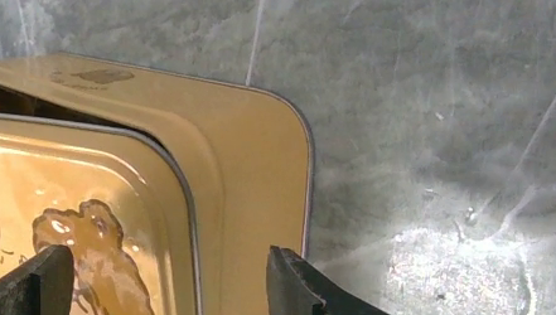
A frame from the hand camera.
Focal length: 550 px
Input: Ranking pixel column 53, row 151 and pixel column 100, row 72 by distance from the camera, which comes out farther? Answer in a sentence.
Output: Pixel column 100, row 72 is the farther one.
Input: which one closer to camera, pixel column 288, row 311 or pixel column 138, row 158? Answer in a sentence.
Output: It's pixel column 288, row 311.
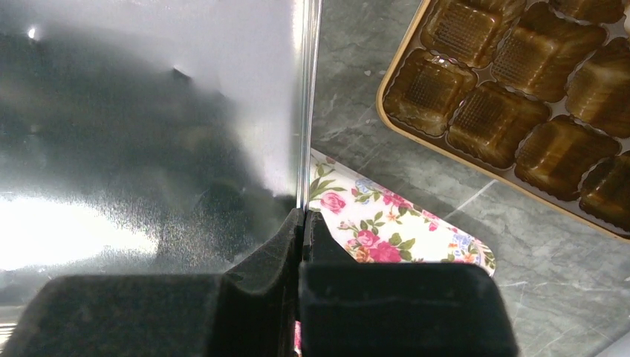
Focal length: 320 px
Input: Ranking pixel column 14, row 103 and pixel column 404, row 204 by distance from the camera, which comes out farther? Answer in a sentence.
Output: Pixel column 404, row 204 is the farther one.
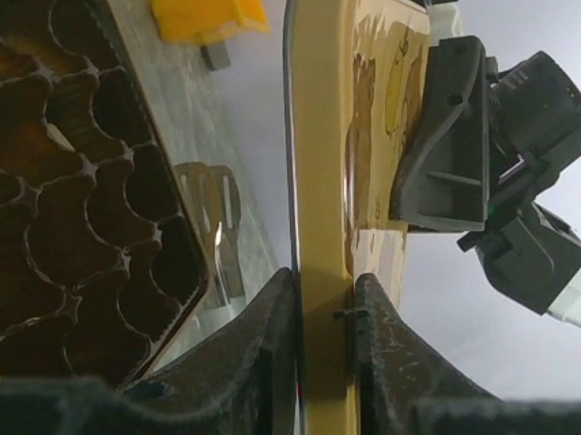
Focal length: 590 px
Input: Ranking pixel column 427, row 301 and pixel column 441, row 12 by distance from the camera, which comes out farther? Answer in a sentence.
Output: Pixel column 427, row 301 is the farther one.
